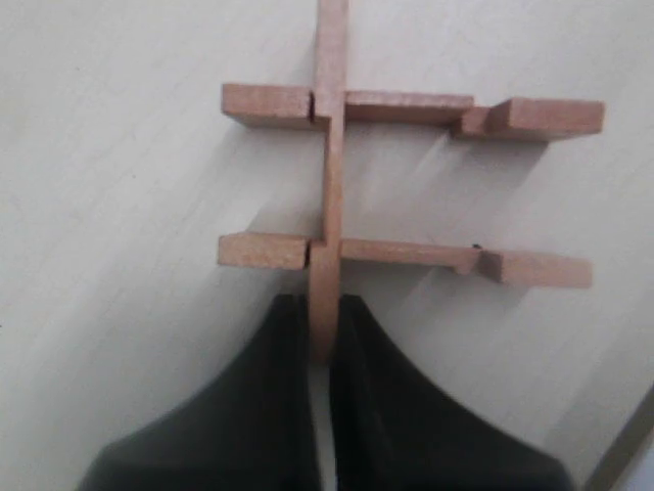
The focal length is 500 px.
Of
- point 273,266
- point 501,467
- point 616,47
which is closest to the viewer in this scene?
point 501,467

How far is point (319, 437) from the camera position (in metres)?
0.127

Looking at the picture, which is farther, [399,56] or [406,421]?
[399,56]

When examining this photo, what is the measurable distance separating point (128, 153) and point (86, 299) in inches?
1.54

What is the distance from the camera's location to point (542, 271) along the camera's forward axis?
9.5 cm

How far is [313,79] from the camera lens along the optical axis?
12.6 cm

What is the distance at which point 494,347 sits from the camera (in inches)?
4.92

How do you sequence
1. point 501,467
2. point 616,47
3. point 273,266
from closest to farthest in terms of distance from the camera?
point 501,467
point 273,266
point 616,47

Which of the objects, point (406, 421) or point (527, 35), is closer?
point (406, 421)

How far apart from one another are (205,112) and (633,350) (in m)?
0.120

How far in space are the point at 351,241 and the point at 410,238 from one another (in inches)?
1.02

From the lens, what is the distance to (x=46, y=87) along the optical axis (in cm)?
13.0

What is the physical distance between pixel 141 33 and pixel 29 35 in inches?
1.17

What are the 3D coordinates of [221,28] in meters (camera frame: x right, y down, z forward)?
(-0.026, -0.049, 0.127)

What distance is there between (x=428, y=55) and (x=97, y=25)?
0.275 ft

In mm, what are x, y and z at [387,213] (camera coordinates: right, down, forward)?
(16, -2, 126)

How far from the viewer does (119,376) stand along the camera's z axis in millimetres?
132

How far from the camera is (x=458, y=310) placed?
125 millimetres

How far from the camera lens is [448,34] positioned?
0.123m

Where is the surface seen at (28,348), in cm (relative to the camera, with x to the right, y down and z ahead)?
(-7.8, 3.3, 13.3)

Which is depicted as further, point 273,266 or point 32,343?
point 32,343

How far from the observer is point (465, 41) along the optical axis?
0.403ft

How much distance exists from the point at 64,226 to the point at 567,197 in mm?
126
